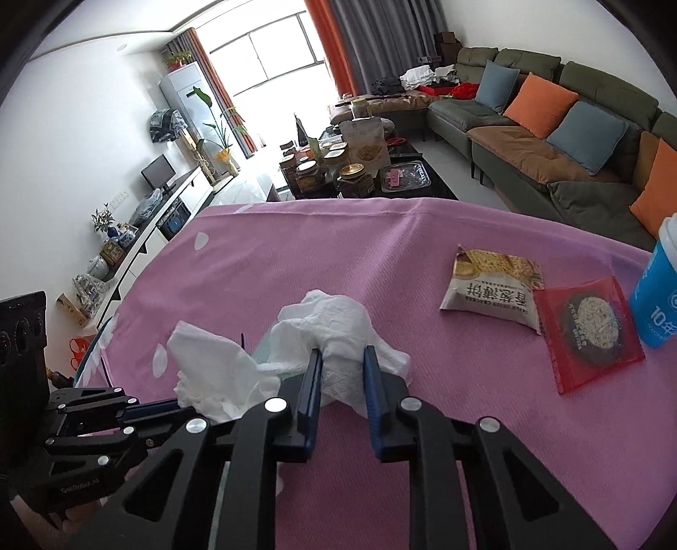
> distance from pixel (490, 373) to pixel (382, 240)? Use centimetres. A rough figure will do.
Just about 12 cm.
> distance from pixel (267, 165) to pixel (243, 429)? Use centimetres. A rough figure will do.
Just about 315 cm.
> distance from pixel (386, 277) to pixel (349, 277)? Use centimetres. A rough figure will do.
Just about 3 cm.
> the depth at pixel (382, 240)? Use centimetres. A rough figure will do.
The camera is 19 cm from pixel (382, 240).
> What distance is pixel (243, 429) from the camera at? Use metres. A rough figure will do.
Around 0.06 m.
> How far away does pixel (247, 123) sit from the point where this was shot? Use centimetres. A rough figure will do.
290 cm, roughly.
